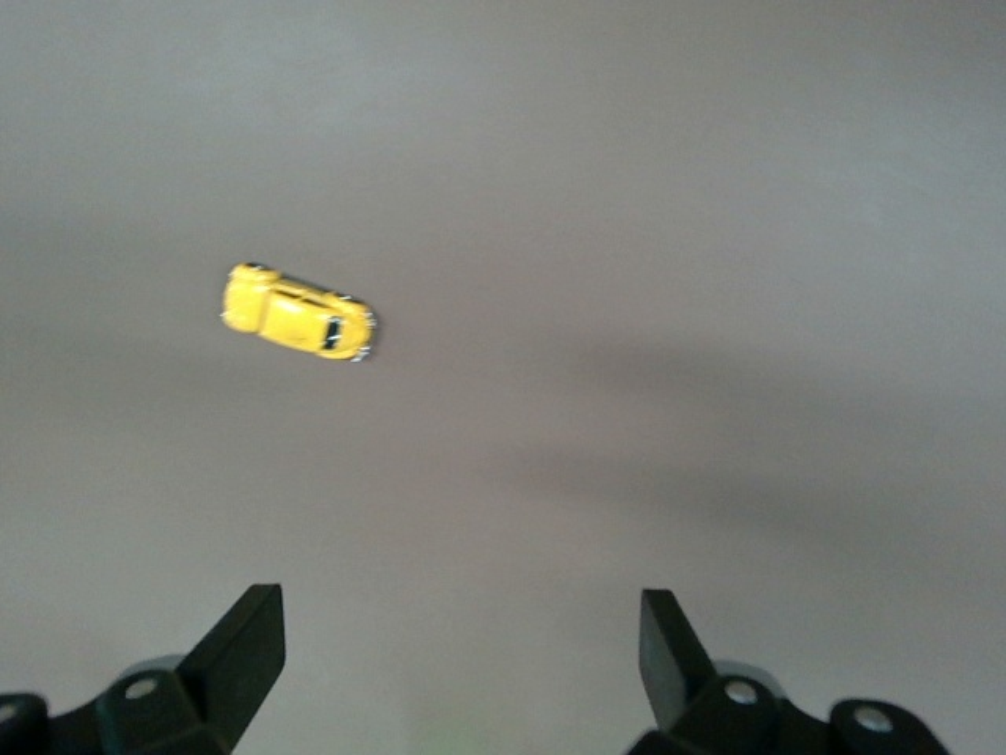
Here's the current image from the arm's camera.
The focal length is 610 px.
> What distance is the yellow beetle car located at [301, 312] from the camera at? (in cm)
approximately 42.5 cm
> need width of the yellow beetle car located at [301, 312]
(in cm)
approximately 4.7 cm
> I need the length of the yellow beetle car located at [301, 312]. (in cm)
approximately 10.9 cm
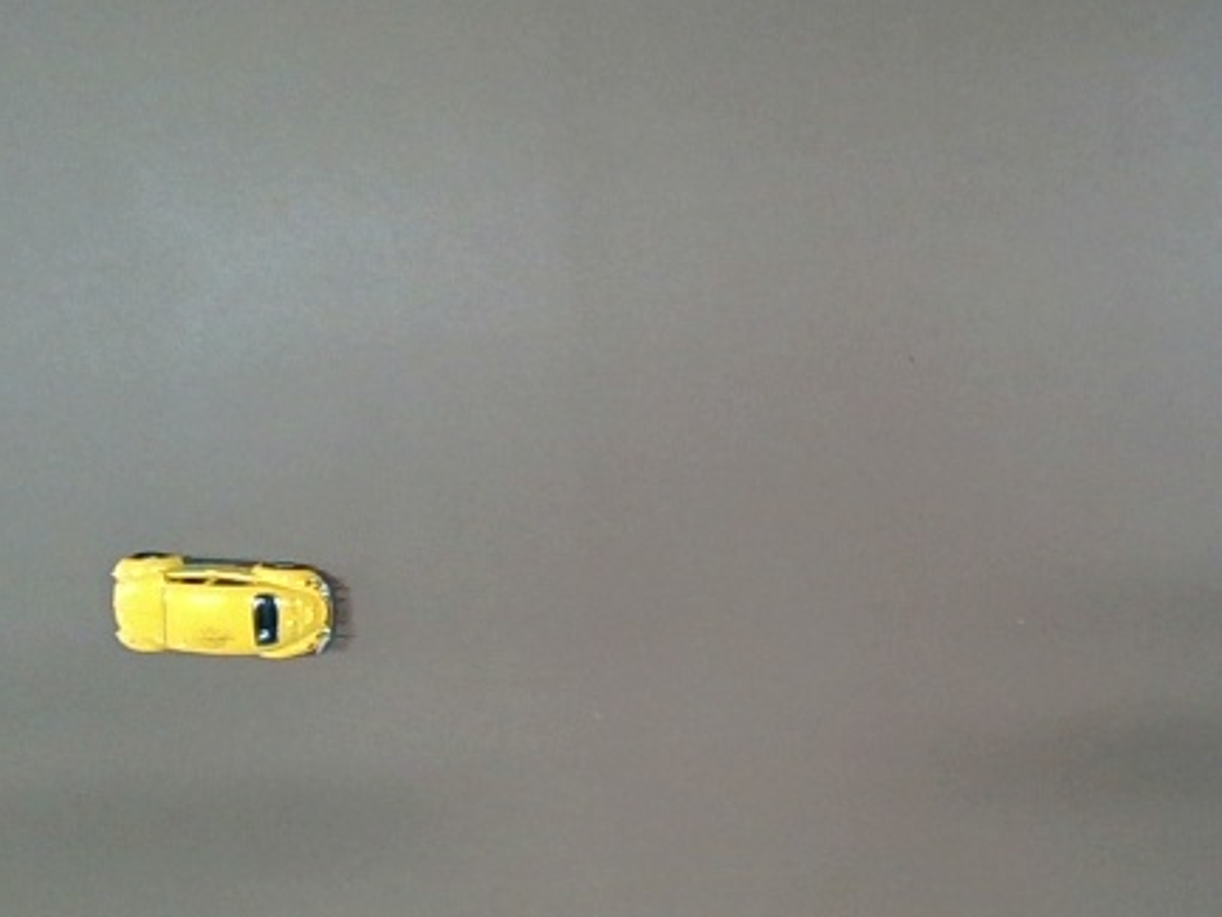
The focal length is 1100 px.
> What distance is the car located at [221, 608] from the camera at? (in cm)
approximately 52.4 cm
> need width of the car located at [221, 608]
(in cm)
approximately 4.6 cm
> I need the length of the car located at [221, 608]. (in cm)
approximately 10.8 cm
